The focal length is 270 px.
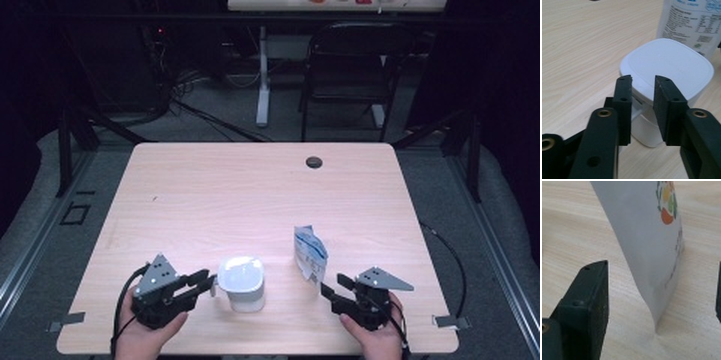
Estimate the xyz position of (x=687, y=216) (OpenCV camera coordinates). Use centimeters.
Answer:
(4.5, -4.3, 21.3)

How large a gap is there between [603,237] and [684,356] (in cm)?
11.6

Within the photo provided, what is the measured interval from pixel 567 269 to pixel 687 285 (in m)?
0.093

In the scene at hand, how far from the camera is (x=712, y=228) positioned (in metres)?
0.199

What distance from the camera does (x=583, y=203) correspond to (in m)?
0.260

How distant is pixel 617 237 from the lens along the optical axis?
0.314 ft

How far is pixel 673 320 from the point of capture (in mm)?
161

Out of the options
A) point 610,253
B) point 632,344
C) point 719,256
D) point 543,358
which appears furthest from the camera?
point 610,253

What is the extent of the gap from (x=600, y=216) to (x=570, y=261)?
5.3 cm

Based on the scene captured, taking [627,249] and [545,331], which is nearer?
[545,331]

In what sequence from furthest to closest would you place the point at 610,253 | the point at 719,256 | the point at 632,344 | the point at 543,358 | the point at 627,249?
the point at 610,253 > the point at 719,256 > the point at 632,344 > the point at 627,249 > the point at 543,358

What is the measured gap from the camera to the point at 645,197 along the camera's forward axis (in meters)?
0.106

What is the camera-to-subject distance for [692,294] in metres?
0.169

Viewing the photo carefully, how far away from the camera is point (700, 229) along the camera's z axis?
0.201 m

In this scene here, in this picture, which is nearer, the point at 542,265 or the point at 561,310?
the point at 561,310

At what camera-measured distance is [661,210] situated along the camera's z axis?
0.124 metres

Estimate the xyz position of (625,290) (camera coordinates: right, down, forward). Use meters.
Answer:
(-0.004, 0.013, 0.184)

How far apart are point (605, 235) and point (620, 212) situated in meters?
0.132

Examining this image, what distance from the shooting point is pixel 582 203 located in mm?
260

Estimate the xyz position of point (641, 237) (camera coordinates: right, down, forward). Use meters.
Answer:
(0.004, -0.013, 0.110)

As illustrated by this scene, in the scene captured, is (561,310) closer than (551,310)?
Yes

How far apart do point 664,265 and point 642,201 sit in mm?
44

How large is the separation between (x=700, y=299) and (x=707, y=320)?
0.015 metres
